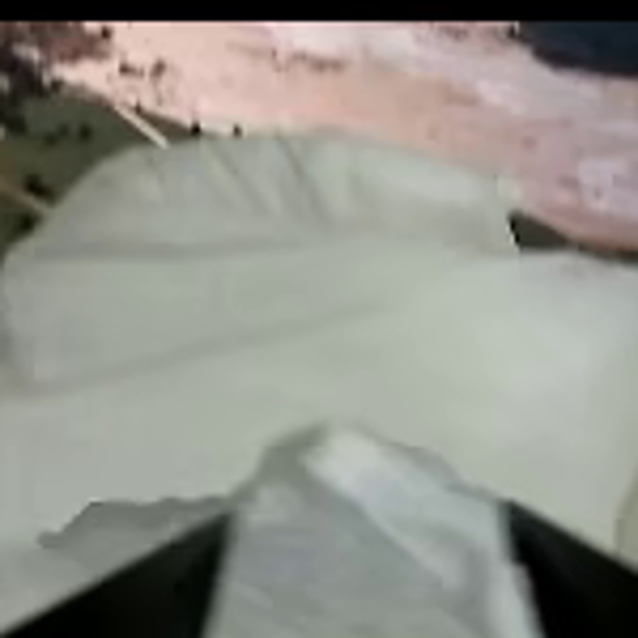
### Which is the closer of the two, the spot at pixel (576, 261) or the spot at pixel (82, 521)?
A. the spot at pixel (82, 521)
B. the spot at pixel (576, 261)
A.

### What's the distance from my viewpoint to the spot at pixel (172, 491)?
A. 7.4 inches
B. 42.3 inches
C. 23.6 inches
D. 13.2 inches
D.

### I'd like the distance from the camera to the spot at pixel (231, 172).
A. 9.7 inches
B. 6.4 inches
C. 14.7 inches
C.

